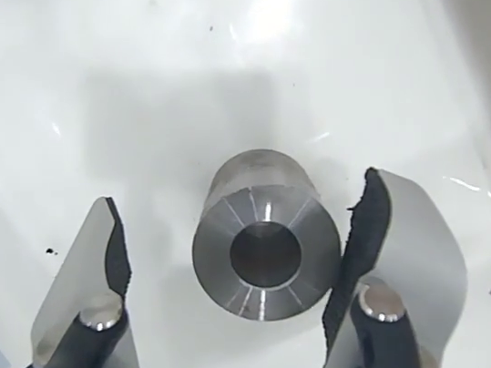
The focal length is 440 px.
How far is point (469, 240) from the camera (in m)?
0.15
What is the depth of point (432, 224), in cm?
9.6
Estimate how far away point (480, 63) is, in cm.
13.3
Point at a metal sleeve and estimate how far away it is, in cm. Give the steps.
Pixel: (265, 250)
Endpoints: (196, 275), (321, 204)
Size in the image = √((321 - 196)² + (275 - 204)²) = 144 px
Real size ≈ 3.5 cm
Distance = focal length · real size / size in the image = 440 · 3.5 / 144 = 10.7 cm
